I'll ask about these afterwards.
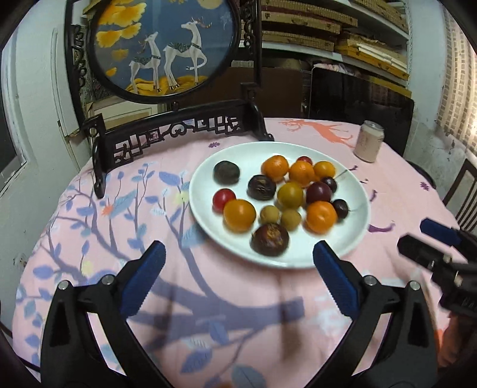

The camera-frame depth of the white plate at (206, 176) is 27.1 centimeters.
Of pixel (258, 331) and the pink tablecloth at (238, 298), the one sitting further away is the pink tablecloth at (238, 298).
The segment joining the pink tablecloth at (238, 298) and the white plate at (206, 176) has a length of 17.7 centimeters.
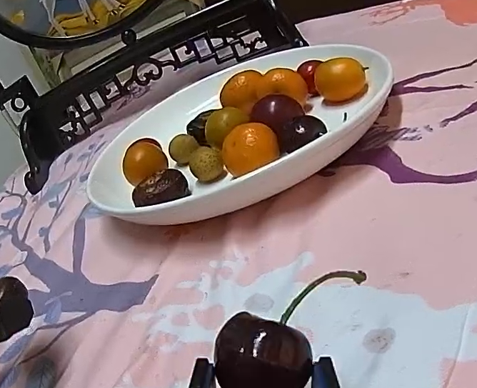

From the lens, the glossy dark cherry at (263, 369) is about 10.6 centimeters away.
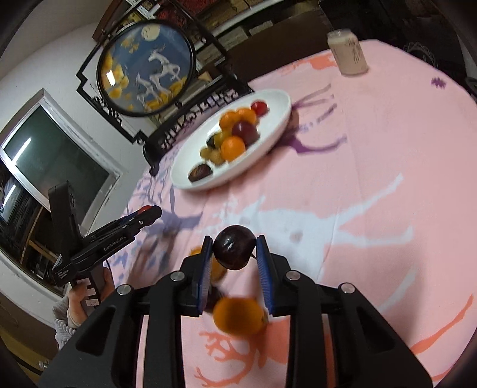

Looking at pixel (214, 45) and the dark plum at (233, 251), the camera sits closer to the dark plum at (233, 251).
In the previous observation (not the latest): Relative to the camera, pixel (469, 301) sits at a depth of 15.9 centimeters.
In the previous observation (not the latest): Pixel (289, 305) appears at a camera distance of 20.1 centimeters.
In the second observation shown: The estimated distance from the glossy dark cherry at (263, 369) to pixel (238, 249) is 14.5 centimeters.
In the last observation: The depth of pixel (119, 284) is 29.1 centimeters.
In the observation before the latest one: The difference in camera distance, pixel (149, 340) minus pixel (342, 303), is 3.1 centimeters.
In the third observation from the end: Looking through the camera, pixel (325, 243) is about 10.1 centimeters away.
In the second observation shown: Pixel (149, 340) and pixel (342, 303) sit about 10.3 centimeters from each other.
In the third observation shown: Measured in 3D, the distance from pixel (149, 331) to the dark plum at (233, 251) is 7.6 centimeters.
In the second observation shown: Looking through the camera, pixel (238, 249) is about 25.1 centimeters away.
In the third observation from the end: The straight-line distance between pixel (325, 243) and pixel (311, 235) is 11.4 centimeters.
